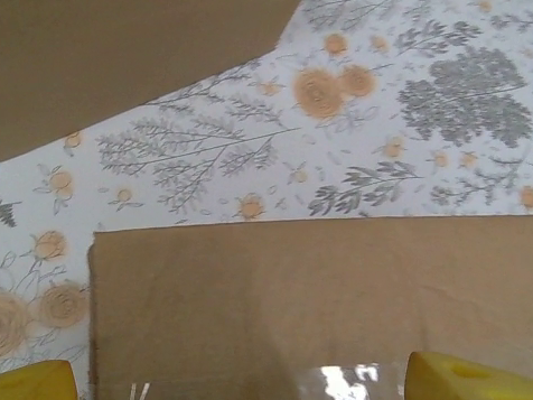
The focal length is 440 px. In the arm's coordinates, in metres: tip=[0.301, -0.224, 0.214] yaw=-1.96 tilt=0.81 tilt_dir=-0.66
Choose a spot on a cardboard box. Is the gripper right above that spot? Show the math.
Cardboard box: pixel (47, 40)
Going straight down, the gripper lands at: (206, 374)
Offset right in the picture ≈ -0.065 m
Offset up in the picture ≈ 0.147 m
Picture right, in the arm's axes = (cos(yaw), sin(yaw)) = (cos(-1.96), sin(-1.96)) = (-0.379, -0.925)
Picture up, in the arm's axes = (-sin(yaw), cos(yaw)) = (0.925, -0.379)
Move = offset right × picture right + offset up × picture up = -0.065 × (-0.379, -0.925) + 0.147 × (0.925, -0.379) = (0.161, 0.004) m
New position = tip + move = (0.301, -0.224) + (0.161, 0.004) = (0.462, -0.220) m
Distance to move = √(0.161² + 0.004²) = 0.161 m
Lined up (within 0.02 m)? 0.161 ≥ 0.02, so no
